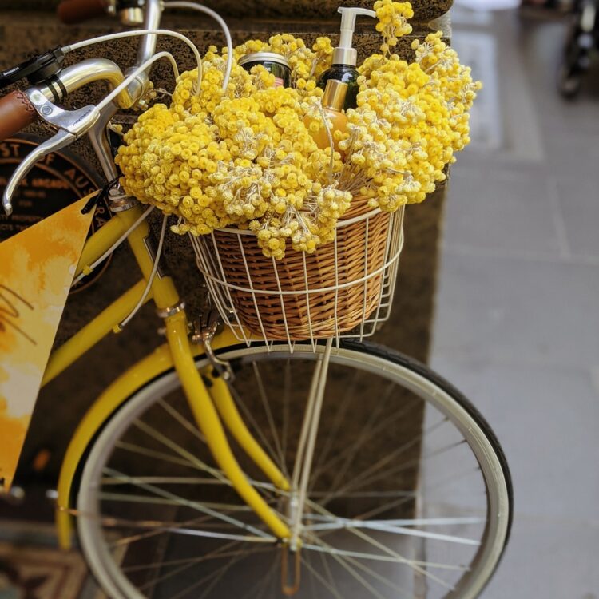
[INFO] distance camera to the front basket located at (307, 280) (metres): 1.4
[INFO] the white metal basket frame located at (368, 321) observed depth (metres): 1.6
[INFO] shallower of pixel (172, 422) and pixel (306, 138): pixel (306, 138)
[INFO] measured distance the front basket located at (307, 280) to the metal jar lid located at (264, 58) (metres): 0.3
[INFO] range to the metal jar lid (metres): 1.5
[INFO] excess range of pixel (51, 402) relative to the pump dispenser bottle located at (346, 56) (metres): 0.8
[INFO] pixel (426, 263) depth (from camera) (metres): 2.1
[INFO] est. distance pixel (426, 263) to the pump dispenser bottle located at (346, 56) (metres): 0.7
